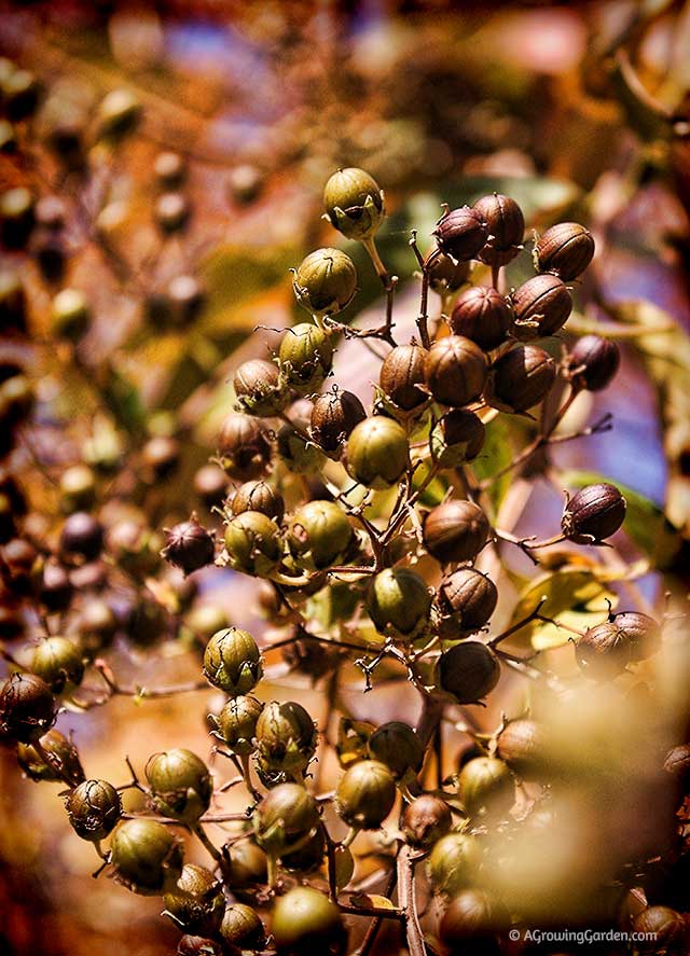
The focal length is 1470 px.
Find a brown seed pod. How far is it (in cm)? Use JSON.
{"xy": [500, 229], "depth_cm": 21.5}
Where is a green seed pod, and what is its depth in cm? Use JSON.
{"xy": [146, 857], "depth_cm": 18.9}
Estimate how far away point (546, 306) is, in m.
0.207
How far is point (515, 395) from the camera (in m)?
0.207
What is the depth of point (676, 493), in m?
0.273
